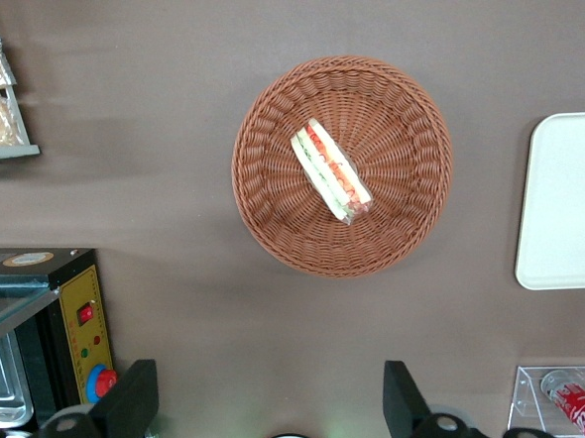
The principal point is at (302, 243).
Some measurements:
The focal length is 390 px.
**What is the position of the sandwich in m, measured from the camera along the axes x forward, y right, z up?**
(0.474, 0.034, 0.087)

